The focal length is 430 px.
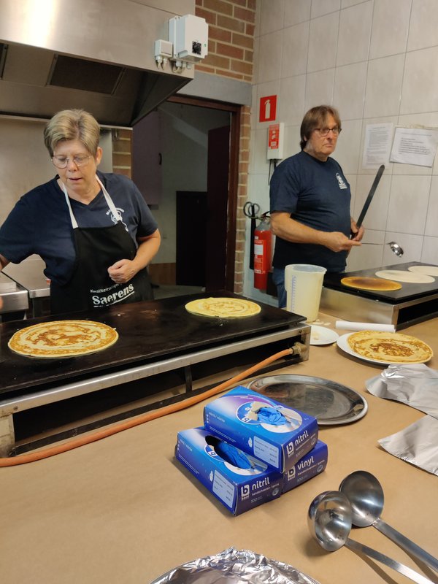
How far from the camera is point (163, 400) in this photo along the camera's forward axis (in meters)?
0.98

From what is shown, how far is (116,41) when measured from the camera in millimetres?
1602

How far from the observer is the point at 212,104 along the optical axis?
3602 mm

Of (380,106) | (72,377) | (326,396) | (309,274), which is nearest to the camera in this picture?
(72,377)

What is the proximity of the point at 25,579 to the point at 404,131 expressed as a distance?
292cm

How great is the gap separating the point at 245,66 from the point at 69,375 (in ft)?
11.8

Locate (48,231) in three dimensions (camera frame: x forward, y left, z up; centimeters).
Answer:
(160, 63, 22)

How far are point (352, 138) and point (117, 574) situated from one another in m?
3.06

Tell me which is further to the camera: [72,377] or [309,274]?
[309,274]

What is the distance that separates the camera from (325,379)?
3.61 ft

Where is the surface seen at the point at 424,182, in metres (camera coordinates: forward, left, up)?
(2.65, -1.27, 0.68)

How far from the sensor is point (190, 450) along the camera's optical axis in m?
0.75

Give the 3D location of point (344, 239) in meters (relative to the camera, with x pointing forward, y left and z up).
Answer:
(2.08, -0.61, 0.25)

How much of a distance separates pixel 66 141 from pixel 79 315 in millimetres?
701

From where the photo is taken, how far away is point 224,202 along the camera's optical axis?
411 cm

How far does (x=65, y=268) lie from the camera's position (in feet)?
5.34

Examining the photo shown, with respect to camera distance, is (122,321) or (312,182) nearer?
(122,321)

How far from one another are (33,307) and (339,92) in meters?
2.53

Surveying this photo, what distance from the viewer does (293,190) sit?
2240mm

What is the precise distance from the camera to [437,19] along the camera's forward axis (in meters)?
2.49

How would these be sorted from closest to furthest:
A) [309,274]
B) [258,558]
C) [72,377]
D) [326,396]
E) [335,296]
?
[258,558] < [72,377] < [326,396] < [309,274] < [335,296]

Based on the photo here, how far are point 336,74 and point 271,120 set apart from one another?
666 millimetres

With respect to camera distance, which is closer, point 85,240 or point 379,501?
point 379,501
